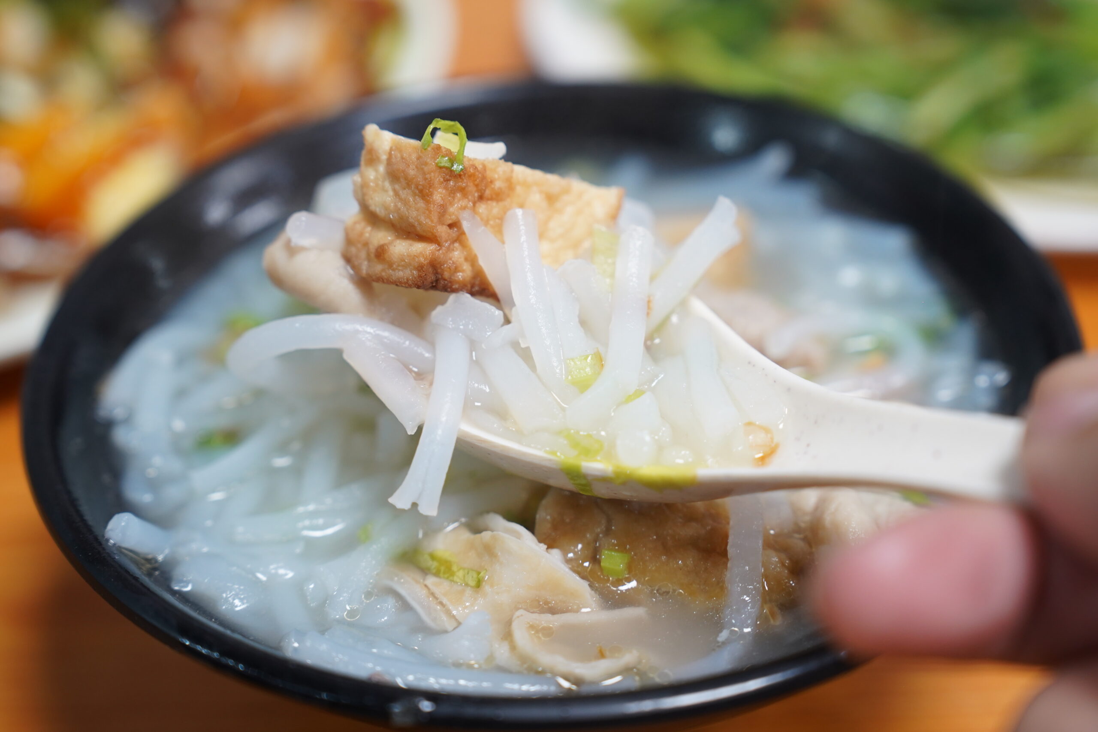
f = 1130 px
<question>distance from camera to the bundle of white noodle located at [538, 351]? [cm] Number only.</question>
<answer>17.8</answer>
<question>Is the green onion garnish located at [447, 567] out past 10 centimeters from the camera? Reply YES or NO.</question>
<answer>YES</answer>
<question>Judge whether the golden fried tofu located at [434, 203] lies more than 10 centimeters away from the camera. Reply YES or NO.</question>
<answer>YES</answer>
